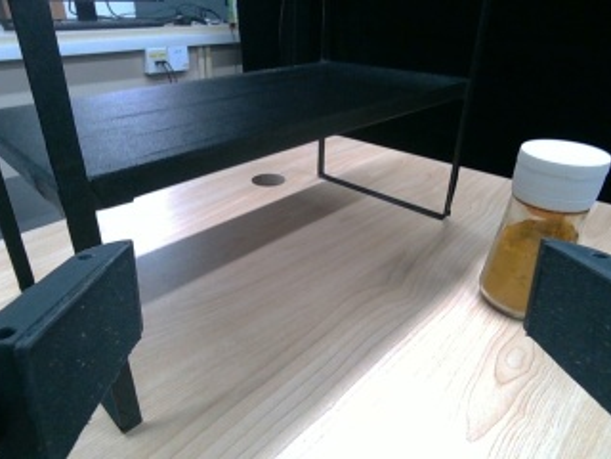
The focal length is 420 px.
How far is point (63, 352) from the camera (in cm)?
6.7
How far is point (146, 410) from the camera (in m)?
0.296
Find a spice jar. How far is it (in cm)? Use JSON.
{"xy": [564, 167], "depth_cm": 33.5}
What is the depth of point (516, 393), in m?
0.315
